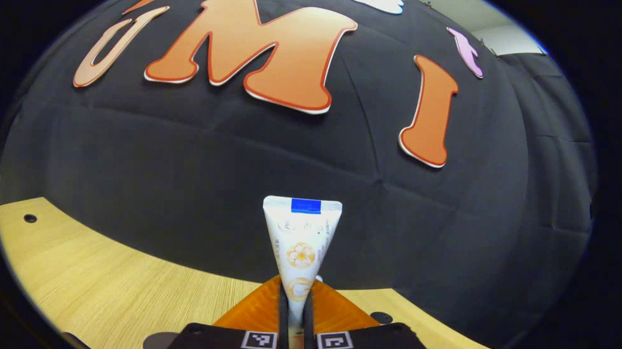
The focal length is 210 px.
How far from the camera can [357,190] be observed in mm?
408

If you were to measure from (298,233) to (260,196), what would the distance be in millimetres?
262

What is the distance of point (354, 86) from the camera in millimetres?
377

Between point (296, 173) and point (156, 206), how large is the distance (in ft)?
0.955

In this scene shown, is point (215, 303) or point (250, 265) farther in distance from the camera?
point (250, 265)

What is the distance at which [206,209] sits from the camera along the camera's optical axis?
1.104ft

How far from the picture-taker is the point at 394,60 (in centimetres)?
39.2

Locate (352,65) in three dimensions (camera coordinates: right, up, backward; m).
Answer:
(0.093, 0.265, -0.370)

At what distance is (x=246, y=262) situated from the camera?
37.2 cm

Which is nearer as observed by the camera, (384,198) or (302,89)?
(302,89)

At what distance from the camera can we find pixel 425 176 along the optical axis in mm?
453

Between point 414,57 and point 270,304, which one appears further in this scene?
point 414,57

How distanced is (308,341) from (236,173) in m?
0.325

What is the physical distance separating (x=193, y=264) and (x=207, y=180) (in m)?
0.222

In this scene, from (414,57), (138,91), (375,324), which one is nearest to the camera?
(375,324)

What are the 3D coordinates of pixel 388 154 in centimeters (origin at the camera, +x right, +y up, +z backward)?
(16.8, 5.0, -41.6)

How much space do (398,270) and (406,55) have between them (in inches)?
26.21

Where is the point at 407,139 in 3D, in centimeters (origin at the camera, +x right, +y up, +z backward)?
(22.3, 9.5, -42.4)

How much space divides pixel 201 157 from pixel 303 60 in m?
0.285

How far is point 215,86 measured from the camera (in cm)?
31.0

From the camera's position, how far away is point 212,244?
13.71 inches

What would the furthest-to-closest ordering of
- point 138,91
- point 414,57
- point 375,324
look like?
1. point 414,57
2. point 138,91
3. point 375,324

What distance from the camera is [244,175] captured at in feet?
1.139
